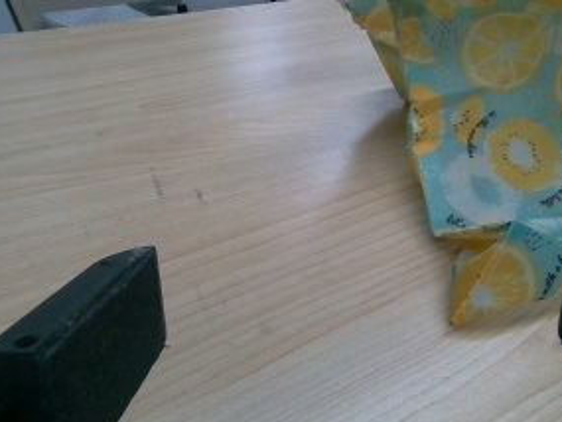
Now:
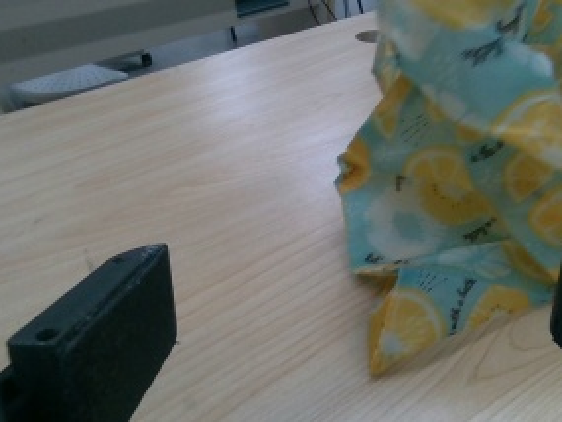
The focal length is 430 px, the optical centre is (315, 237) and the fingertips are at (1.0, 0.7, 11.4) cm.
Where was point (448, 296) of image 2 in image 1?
[548, 260]
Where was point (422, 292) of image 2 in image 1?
[526, 251]
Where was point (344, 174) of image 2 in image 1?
[416, 135]
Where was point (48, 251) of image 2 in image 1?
[113, 163]
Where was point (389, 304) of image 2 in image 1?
[491, 256]
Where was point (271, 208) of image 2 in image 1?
[344, 154]
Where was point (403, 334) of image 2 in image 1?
[496, 289]
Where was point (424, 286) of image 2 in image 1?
[529, 245]
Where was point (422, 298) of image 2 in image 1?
[525, 257]
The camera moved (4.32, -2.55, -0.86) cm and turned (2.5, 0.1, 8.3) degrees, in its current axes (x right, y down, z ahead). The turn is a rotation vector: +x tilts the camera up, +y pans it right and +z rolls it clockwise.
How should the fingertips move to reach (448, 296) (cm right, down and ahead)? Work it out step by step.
Match in image 1: (548, 260)
Lens distortion: small
Corrected for the turn = (548, 260) rotated by (-2.5, -0.1, -8.3) degrees = (550, 245)
Shift in x = 550 - 448 = 102 px
Pixels from centre = 550 - 315 = 235 px
Depth = (focal length * move right - pixels from centre * move ahead) / shift = (430 * 4.32 - 235 * (-0.86)) / 102 = (1857.6 - (-202.1)) / 102 = 2059.7 / 102 = 20.2 cm
Right of the camera = (x - centre x) * depth / focal length = (448 - 315) * 20.2 / 430 = 6.2 cm
Down from the camera = (y - centre y) * depth / focal length = (296 - 237) * 20.2 / 430 = 2.8 cm
From the fingertips = (right, down, depth) - fingertips = (6.2, 2.8, 20.2) - (1.0, 0.7, 11.4) = (5.2, 2.1, 8.8) cm
Would closing now pinch that exact spot? no
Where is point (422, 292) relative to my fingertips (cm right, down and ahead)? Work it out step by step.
Match in image 1: (526, 251)
Lens distortion: small
Corrected for the turn = (526, 251) rotated by (-2.5, -0.1, -8.3) degrees = (526, 239)
Shift in x = 526 - 422 = 104 px
Pixels from centre = 526 - 315 = 211 px
Depth = (focal length * move right - pixels from centre * move ahead) / shift = (430 * 4.32 - 211 * (-0.86)) / 104 = (1857.6 - (-181.46)) / 104 = 2039.06 / 104 = 19.6 cm
Right of the camera = (x - centre x) * depth / focal length = (422 - 315) * 19.6 / 430 = 4.9 cm
Down from the camera = (y - centre y) * depth / focal length = (292 - 237) * 19.6 / 430 = 2.5 cm
From the fingertips = (right, down, depth) - fingertips = (4.9, 2.5, 19.6) - (1.0, 0.7, 11.4) = (3.9, 1.8, 8.2) cm
Would closing now pinch that exact spot? no
